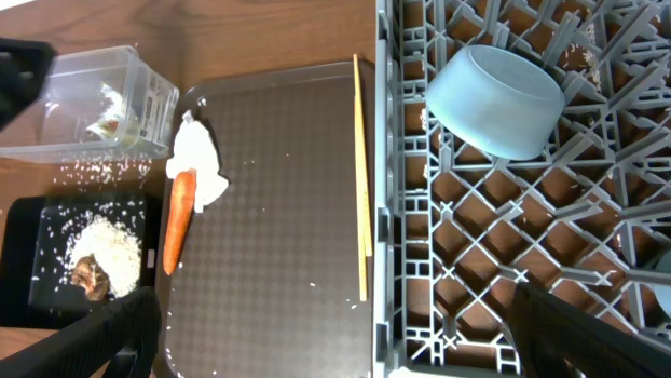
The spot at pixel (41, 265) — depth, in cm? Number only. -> 54
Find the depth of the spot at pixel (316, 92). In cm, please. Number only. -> 45
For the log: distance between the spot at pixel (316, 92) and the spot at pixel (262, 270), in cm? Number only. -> 23
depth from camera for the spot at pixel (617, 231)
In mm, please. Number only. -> 318
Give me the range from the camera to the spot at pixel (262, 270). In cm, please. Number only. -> 43
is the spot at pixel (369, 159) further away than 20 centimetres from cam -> yes
